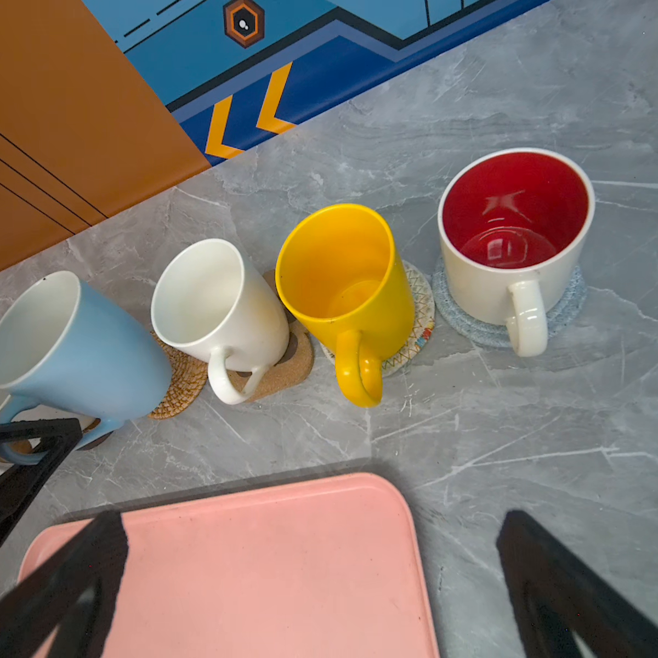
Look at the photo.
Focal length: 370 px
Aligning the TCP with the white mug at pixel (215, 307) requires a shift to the left.
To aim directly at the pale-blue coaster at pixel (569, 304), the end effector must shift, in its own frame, down.
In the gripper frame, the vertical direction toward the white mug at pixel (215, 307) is down.
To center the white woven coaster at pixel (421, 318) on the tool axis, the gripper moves 8.9 cm right and 5.0 cm down.
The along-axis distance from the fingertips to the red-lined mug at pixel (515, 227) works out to 21.3 cm.
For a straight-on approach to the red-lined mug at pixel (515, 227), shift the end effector 15.2 cm right and 1.9 cm up.
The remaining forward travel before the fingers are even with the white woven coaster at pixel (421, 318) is 20.9 cm.
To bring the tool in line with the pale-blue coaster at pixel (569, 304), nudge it right.
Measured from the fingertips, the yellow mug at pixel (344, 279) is 23.1 cm away.
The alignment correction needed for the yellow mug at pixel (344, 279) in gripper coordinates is 2.6 cm right and 2.5 cm down.
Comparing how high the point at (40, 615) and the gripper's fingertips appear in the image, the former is lower.
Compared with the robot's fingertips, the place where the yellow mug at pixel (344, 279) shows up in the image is higher.
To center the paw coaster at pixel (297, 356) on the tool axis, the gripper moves 1.4 cm left and 9.2 cm down.
